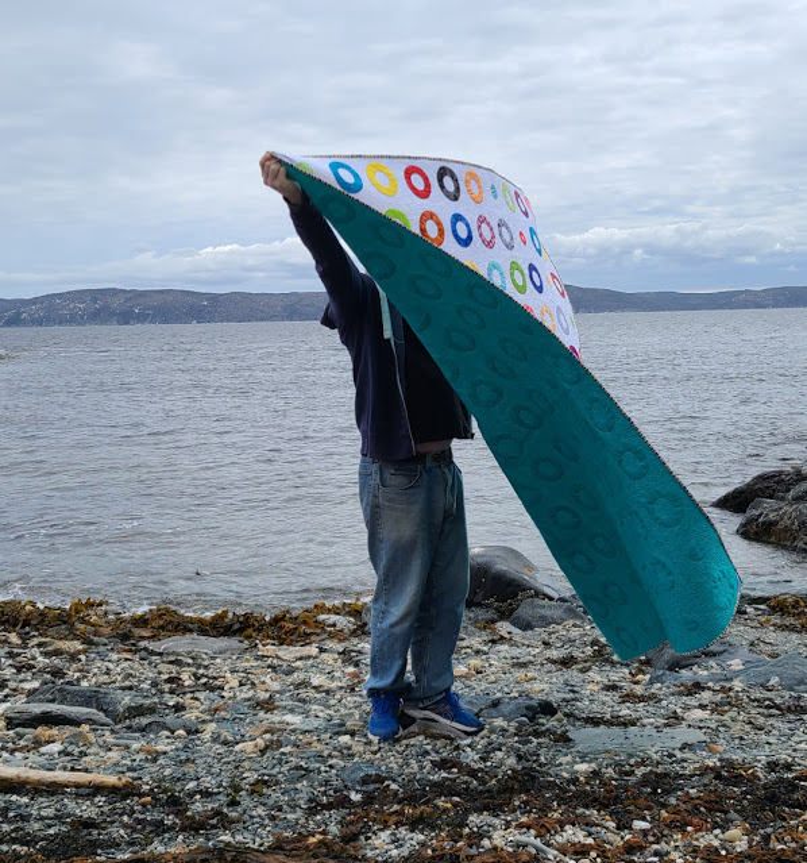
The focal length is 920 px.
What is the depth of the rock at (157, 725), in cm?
478.1
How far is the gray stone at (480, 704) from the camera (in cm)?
505.5
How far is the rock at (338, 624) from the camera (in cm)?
818.0
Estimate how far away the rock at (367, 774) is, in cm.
400.0
